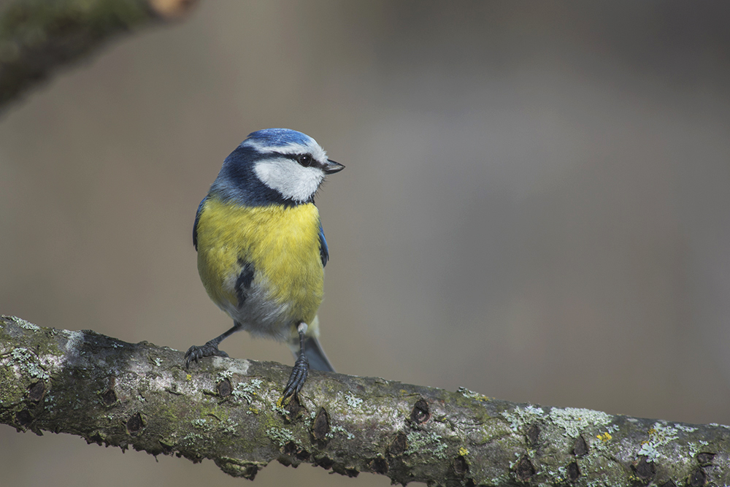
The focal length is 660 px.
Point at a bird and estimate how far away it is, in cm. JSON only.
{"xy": [268, 247], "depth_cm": 22.5}
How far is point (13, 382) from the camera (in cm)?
17.4
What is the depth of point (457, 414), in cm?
19.6
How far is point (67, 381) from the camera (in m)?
0.18
